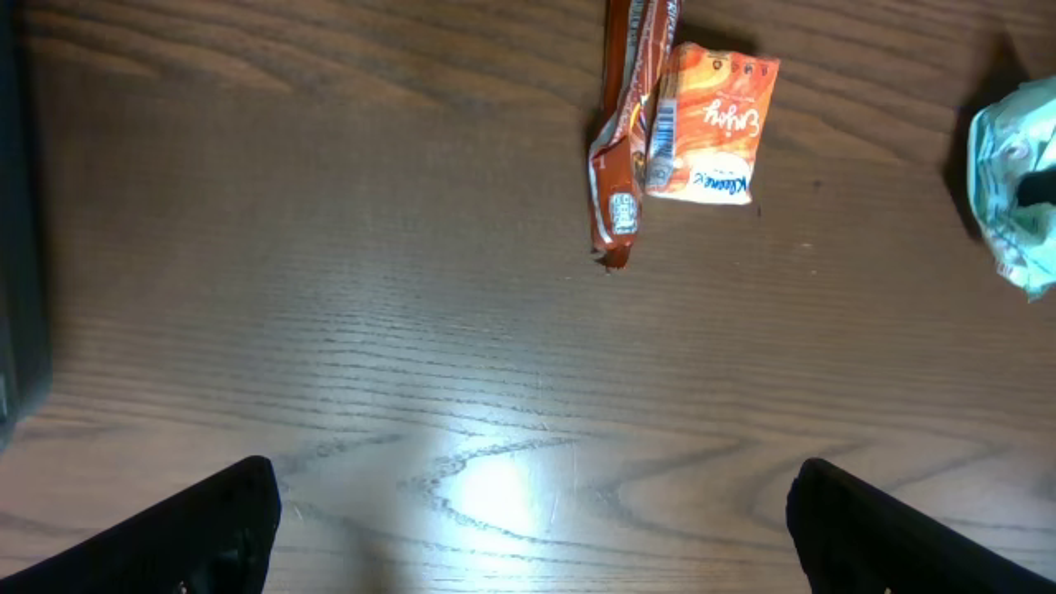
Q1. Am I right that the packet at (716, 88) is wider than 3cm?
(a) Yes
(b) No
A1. a

